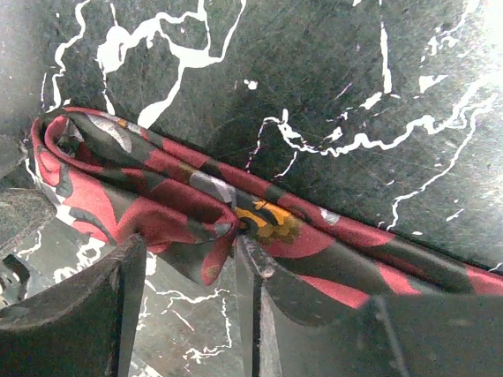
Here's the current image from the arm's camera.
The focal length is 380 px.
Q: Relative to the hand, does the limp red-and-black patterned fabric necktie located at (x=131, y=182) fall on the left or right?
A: left
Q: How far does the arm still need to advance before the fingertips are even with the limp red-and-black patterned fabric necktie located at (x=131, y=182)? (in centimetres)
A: 1.6
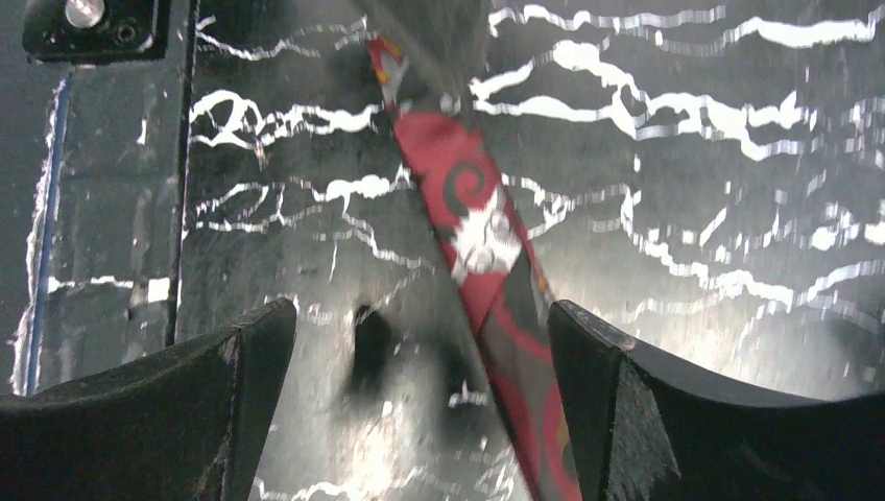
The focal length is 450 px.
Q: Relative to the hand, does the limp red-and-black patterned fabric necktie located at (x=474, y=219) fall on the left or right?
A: right
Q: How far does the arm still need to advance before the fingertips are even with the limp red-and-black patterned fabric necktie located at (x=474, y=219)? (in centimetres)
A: 4.7
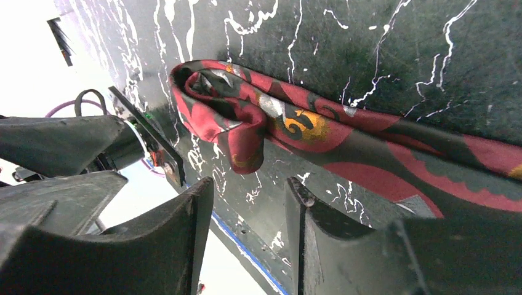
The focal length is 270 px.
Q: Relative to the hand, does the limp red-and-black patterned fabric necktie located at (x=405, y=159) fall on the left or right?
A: right
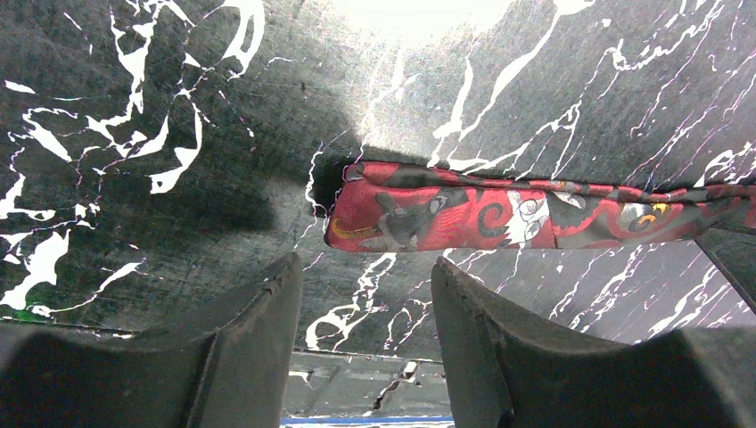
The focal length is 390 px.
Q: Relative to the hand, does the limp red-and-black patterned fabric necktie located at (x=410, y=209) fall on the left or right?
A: right
